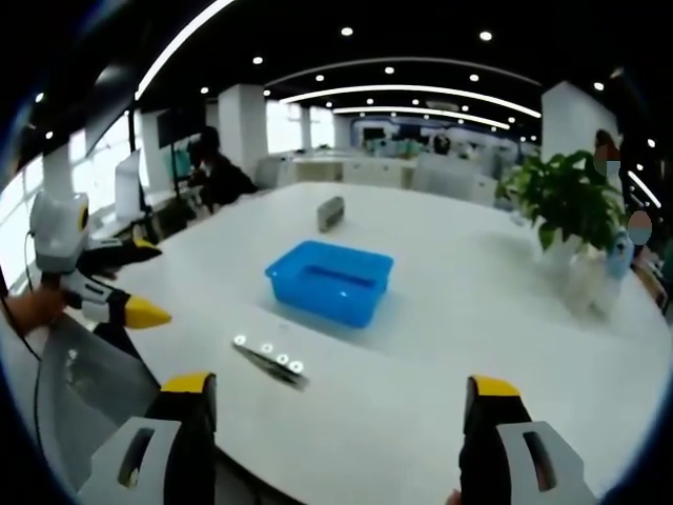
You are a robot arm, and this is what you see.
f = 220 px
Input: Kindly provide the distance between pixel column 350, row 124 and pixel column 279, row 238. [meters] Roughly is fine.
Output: 5.75 meters
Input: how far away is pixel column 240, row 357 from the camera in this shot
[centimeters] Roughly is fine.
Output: 25 centimeters
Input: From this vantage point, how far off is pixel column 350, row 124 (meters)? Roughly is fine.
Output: 4.96 meters
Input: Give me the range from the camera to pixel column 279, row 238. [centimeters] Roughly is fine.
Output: 56 centimeters
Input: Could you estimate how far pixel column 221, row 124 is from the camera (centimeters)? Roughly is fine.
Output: 294 centimeters
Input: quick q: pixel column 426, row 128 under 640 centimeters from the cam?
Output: yes
